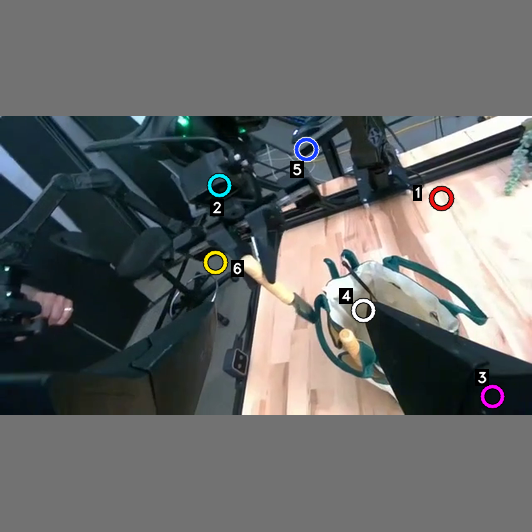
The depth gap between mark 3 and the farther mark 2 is 21.0 cm.
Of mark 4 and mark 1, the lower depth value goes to mark 4.
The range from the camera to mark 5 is 106.5 cm.
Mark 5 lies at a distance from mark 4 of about 81.9 cm.
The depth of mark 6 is 247.2 cm.
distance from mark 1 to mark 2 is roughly 58.3 cm
